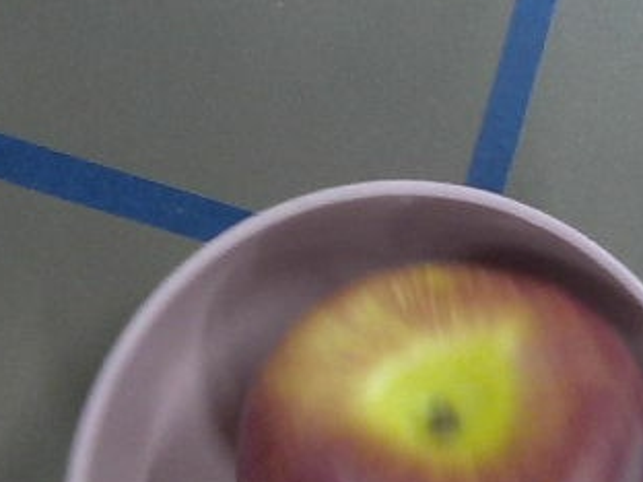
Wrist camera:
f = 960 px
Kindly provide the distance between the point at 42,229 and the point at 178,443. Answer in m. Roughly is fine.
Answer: 0.06 metres
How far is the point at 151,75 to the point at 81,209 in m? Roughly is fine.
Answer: 0.04 metres
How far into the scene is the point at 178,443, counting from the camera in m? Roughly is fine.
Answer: 0.22 metres
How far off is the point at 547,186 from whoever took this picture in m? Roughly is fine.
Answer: 0.24 metres
